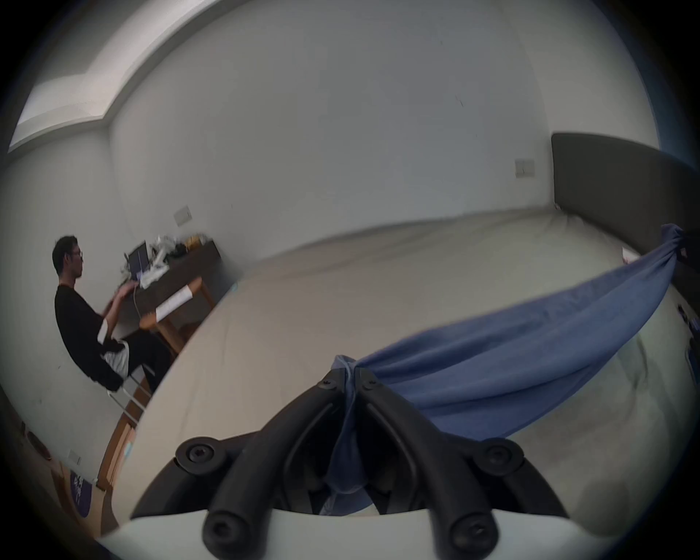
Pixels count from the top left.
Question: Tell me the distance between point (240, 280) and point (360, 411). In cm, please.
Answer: Around 113.7cm.

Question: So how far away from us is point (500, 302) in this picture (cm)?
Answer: Somewhere near 43.6cm.

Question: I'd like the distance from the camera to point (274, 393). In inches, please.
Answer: I'd say 15.3in.

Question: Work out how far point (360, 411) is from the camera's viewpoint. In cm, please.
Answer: Roughly 8.1cm from the viewpoint.

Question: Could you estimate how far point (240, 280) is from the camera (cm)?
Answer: Somewhere near 103.9cm.

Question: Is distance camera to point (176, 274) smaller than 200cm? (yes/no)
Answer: Yes

